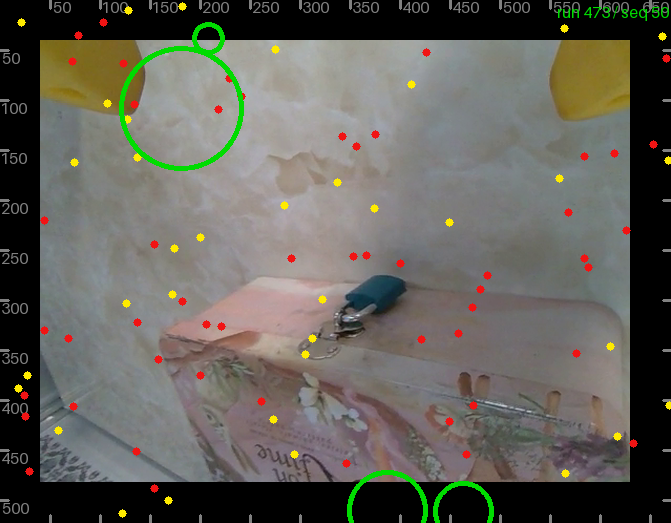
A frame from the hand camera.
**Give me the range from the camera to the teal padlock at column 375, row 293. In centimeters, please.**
21.9

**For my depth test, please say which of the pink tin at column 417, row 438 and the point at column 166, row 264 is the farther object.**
point at column 166, row 264

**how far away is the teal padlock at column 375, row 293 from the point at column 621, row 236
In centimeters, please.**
11.6

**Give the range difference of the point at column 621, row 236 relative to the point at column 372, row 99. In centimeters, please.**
-3.7

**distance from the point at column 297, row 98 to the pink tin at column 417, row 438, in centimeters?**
18.7

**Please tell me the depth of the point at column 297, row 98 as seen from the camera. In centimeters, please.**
23.6

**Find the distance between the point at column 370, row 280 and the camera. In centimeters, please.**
23.3

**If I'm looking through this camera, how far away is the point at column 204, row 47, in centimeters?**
25.8

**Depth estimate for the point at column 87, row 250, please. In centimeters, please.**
45.9

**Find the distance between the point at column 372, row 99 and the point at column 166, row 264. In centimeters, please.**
25.7

